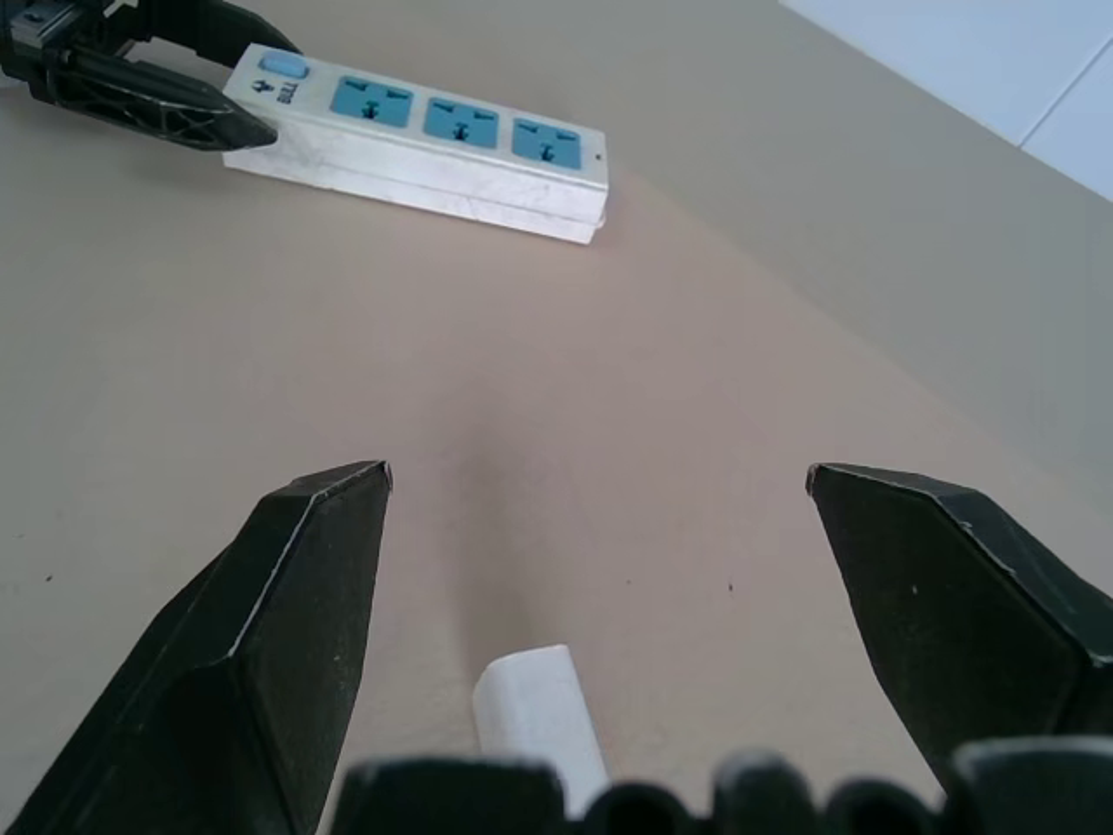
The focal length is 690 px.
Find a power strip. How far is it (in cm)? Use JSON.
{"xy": [366, 134], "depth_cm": 29.7}
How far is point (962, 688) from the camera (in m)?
0.07
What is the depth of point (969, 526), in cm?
7.0
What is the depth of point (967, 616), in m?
0.07
